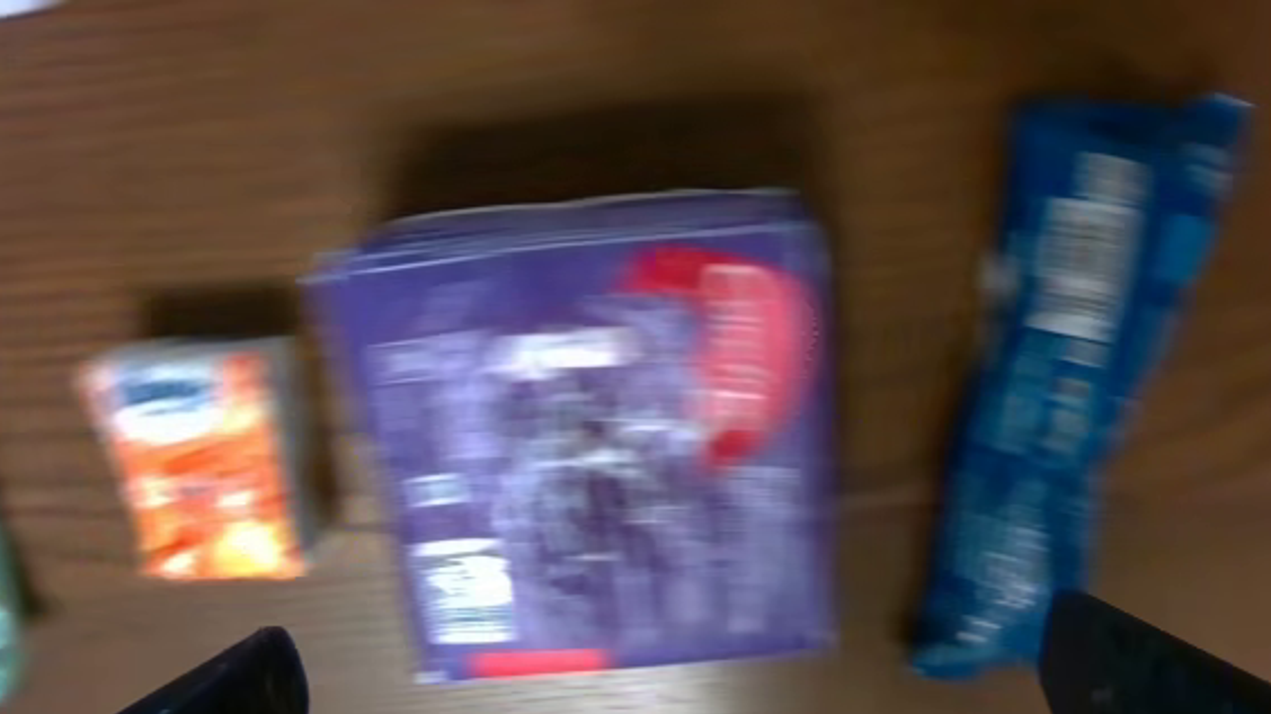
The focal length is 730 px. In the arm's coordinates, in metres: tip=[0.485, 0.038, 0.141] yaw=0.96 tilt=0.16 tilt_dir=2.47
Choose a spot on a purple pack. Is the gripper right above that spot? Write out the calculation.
Purple pack: at (578, 338)
Where the gripper would land: (647, 443)
Gap right in the image ≈ -0.017 m
Gap up in the image ≈ 0.027 m
Image right, in the arm's axes = (cos(yaw), sin(yaw)) = (cos(0.96), sin(0.96)) = (0.574, 0.819)
Image up, in the arm's axes = (-sin(yaw), cos(yaw)) = (-0.819, 0.574)
Move = gap right × image right + gap up × image up = -0.017 × (0.574, 0.819) + 0.027 × (-0.819, 0.574) = (-0.032, 0.002) m
Target = tip + move = (0.485, 0.038) + (-0.032, 0.002) = (0.453, 0.040) m
Length of the move = √((-0.032)² + 0.002²) = 0.032 m
Lined up (within 0.02 m)? 0.032 ≥ 0.02, so no
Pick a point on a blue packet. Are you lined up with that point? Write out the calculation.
Blue packet: at (1118, 176)
Where the gripper would land: (647, 443)
Gap right in the image ≈ 0.124 m
Gap up in the image ≈ 0.066 m
Image right, in the arm's axes = (cos(yaw), sin(yaw)) = (cos(0.96), sin(0.96)) = (0.574, 0.819)
Image up, in the arm's axes = (-sin(yaw), cos(yaw)) = (-0.819, 0.574)
Move = gap right × image right + gap up × image up = 0.124 × (0.574, 0.819) + 0.066 × (-0.819, 0.574) = (0.017, 0.139) m
Target = tip + move = (0.485, 0.038) + (0.017, 0.139) = (0.502, 0.177) m
Length of the move = √(0.017² + 0.139²) = 0.140 m
Lined up (within 0.02 m)? 0.140 ≥ 0.02, so no
